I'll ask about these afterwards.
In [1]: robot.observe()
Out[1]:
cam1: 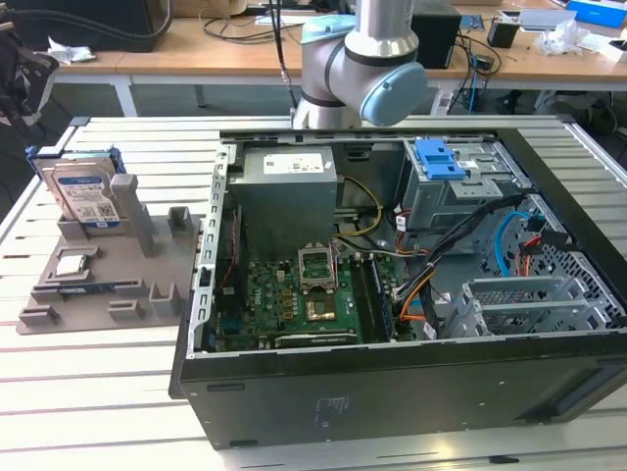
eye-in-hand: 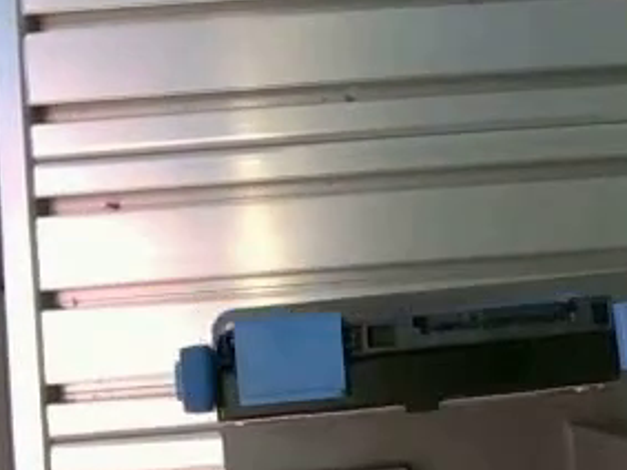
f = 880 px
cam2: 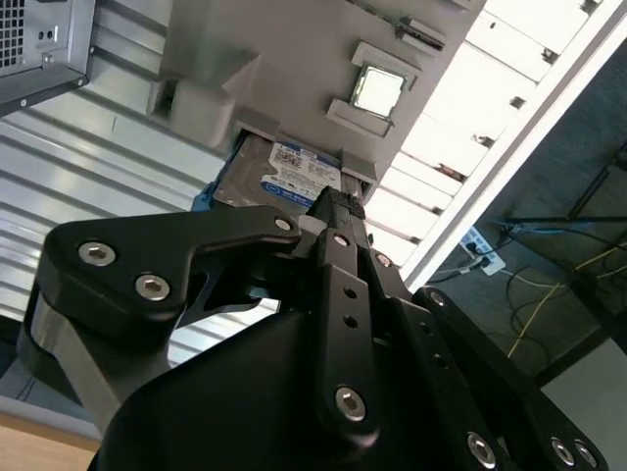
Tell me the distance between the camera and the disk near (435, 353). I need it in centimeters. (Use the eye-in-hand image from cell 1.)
Estimated at 21.5 cm.

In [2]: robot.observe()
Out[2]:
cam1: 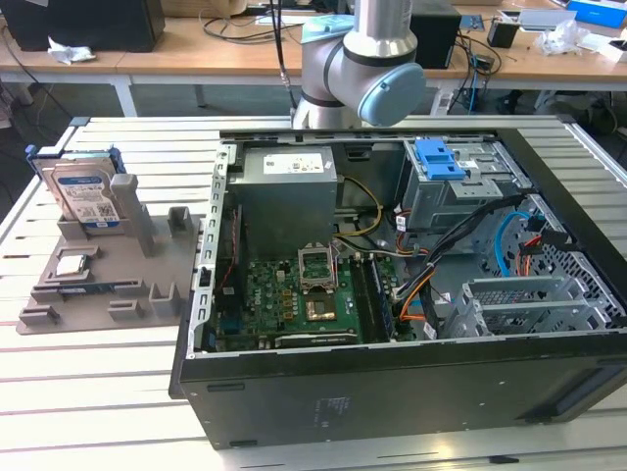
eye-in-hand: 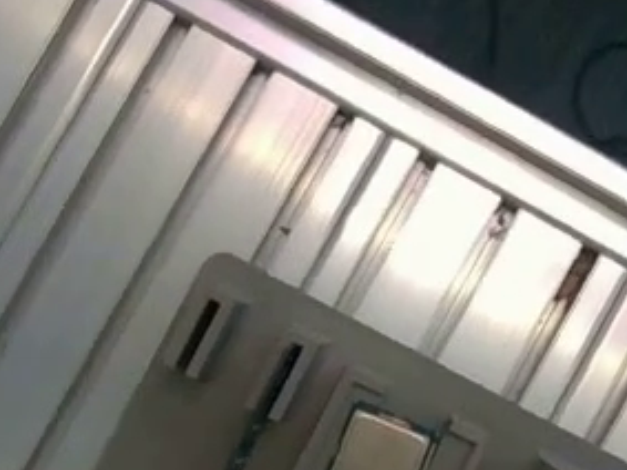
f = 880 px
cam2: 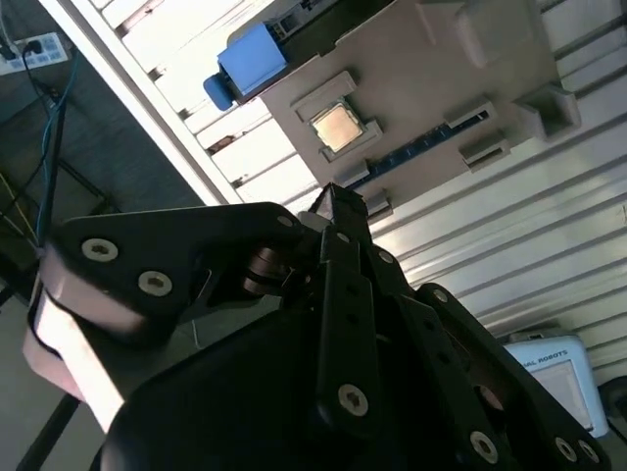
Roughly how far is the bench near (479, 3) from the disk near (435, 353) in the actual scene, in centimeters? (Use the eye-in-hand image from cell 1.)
~22.1 cm

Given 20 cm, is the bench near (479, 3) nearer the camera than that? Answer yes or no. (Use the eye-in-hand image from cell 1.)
No

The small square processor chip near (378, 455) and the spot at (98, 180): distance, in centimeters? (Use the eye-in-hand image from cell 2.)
Around 16.7 cm, point to point.

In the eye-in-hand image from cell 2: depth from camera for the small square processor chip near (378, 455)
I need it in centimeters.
Roughly 34.2 cm from the viewpoint.

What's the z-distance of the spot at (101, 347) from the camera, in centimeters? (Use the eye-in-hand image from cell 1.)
Close to 38.1 cm.

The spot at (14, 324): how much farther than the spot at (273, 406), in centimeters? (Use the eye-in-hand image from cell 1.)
Around 17.1 cm, I think.

